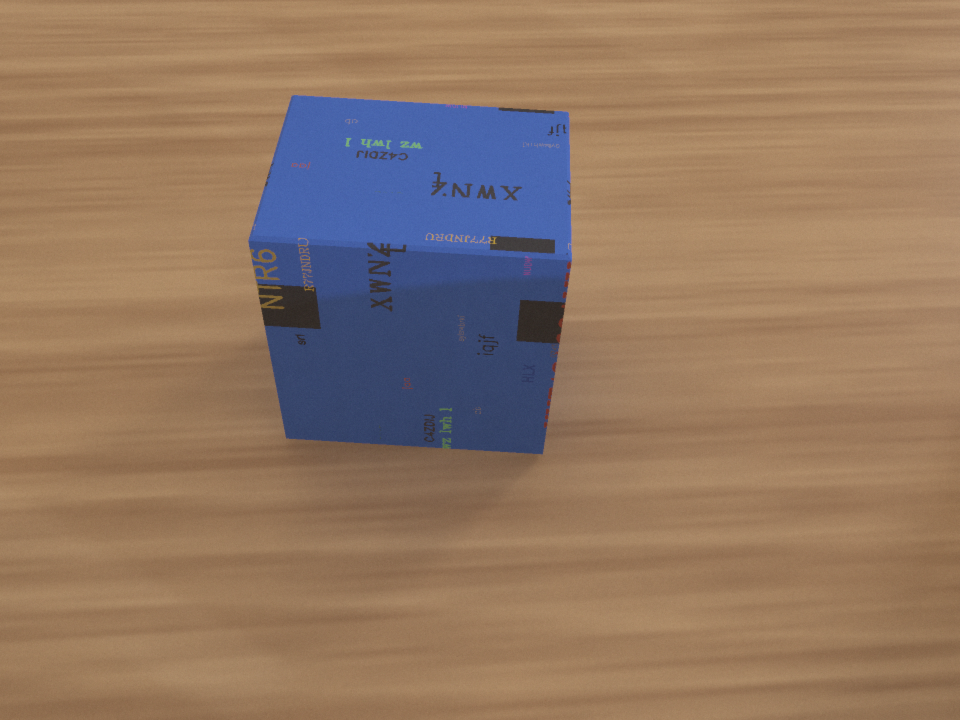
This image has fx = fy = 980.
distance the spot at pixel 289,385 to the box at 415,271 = 1.9 inches
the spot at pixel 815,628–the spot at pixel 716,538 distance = 1.1 inches
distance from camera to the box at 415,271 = 7.6 inches
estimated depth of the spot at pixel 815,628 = 8.4 inches
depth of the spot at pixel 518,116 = 8.6 inches
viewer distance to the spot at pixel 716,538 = 8.9 inches
